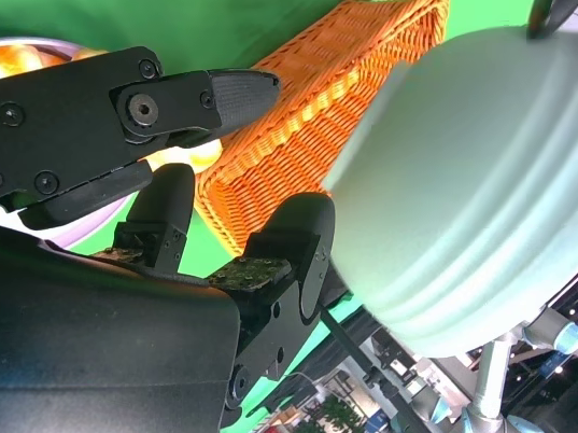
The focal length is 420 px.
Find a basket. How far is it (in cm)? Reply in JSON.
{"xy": [319, 114], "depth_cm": 49.3}
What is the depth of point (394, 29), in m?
0.339
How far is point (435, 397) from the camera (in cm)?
130.7
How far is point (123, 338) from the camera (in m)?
0.061
